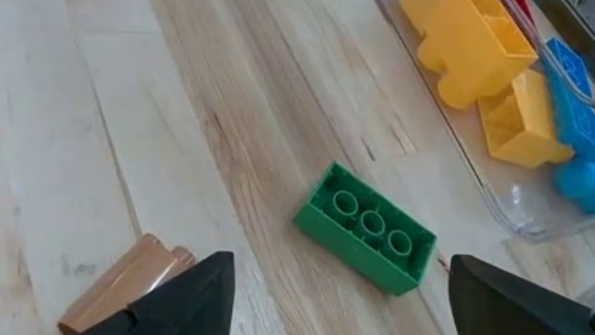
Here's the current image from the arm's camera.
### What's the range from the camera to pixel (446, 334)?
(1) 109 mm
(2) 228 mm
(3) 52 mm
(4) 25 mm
(2)

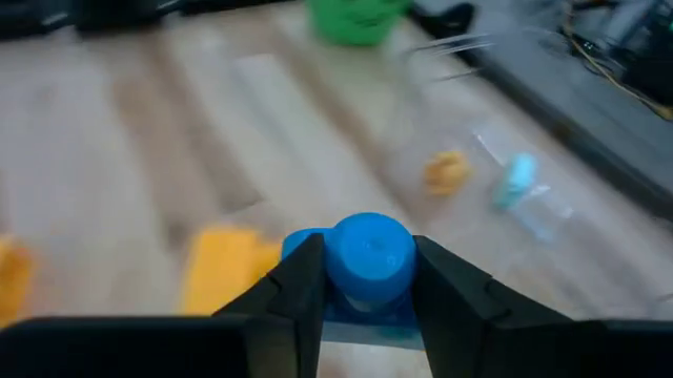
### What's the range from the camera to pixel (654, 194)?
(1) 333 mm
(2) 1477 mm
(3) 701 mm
(1)

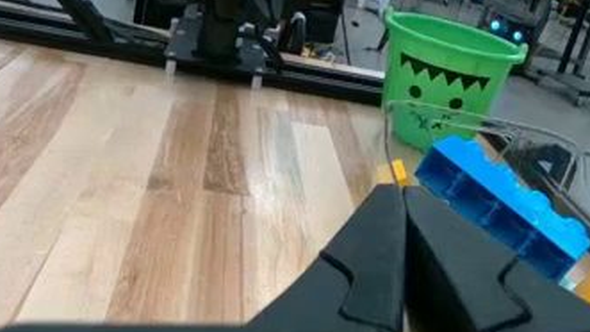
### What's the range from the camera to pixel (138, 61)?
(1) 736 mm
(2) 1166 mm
(1)

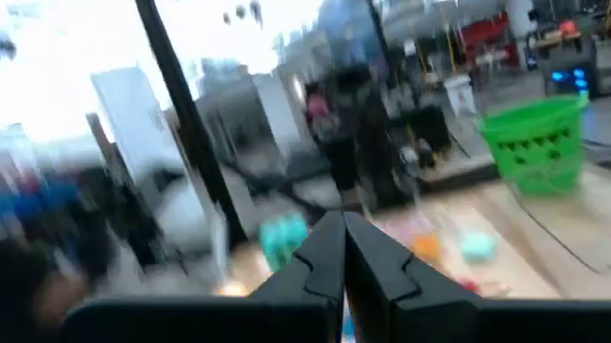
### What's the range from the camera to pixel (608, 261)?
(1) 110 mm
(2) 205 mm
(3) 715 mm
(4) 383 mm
(4)

